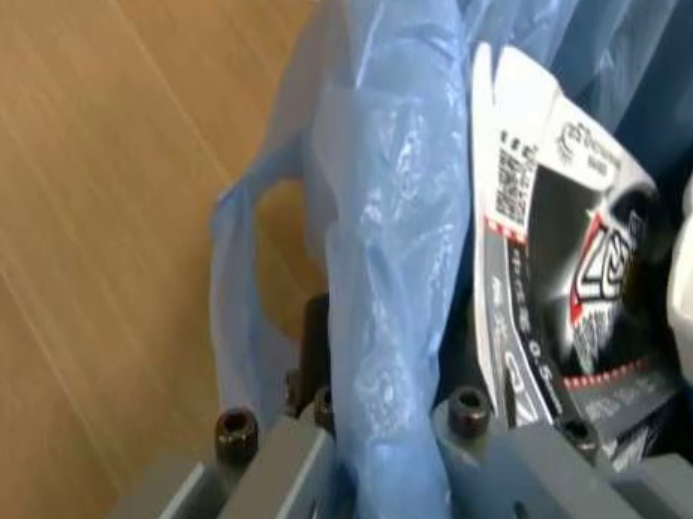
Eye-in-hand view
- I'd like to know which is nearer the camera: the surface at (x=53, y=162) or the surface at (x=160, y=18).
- the surface at (x=53, y=162)
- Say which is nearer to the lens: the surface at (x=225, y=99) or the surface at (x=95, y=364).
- the surface at (x=95, y=364)
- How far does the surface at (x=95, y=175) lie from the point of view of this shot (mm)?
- 316 millimetres
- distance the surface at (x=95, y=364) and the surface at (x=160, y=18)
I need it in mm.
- 200 millimetres
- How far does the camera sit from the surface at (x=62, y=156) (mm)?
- 315 millimetres
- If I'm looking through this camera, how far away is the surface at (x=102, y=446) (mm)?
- 268 millimetres
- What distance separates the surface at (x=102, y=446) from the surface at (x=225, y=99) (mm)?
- 194 millimetres
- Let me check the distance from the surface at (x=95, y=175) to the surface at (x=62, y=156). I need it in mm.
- 24 millimetres
